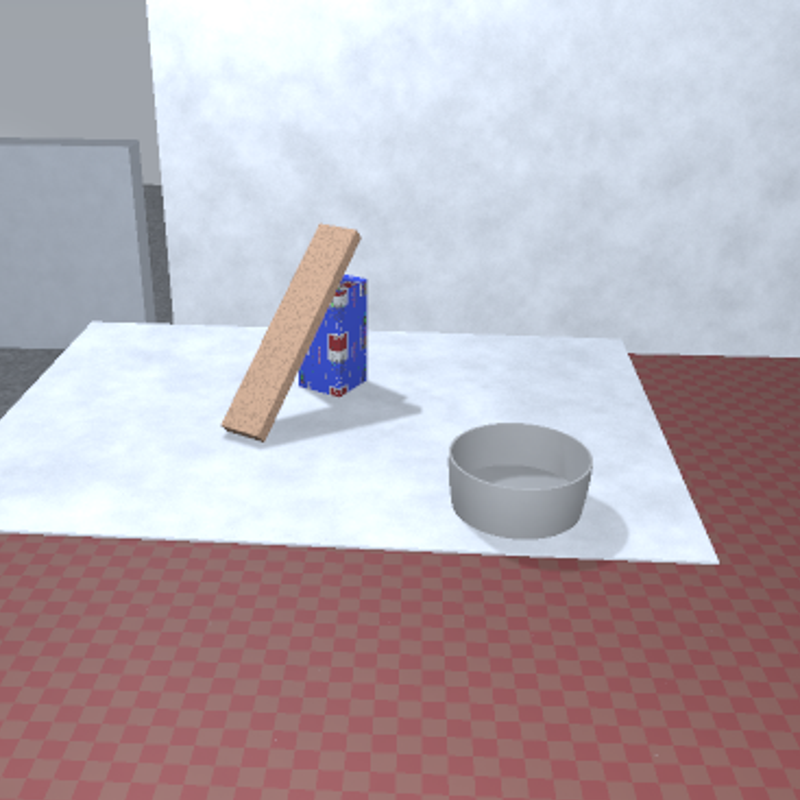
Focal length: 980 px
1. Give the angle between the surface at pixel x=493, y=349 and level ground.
approximately 0 degrees
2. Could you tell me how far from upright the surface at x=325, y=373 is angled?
approximately 0 degrees
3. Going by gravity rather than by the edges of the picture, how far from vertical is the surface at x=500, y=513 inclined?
approximately 6 degrees
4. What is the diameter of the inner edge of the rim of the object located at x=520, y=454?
approximately 4 inches
